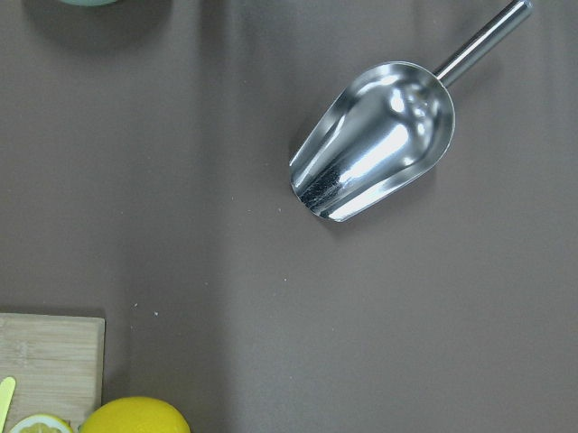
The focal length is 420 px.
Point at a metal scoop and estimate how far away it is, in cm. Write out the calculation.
Location: (386, 131)
Edges: (381, 64), (450, 138)
Size in pixels = sqrt((450 - 381)^2 + (138 - 64)^2) = 101 px
Physical size ≈ 8.3 cm
Distance = focal length * physical size / size in pixels = 420 * 8.3 / 101 = 34.5 cm
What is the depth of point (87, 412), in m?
0.352
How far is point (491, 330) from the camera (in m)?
0.379
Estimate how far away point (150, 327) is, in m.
0.371
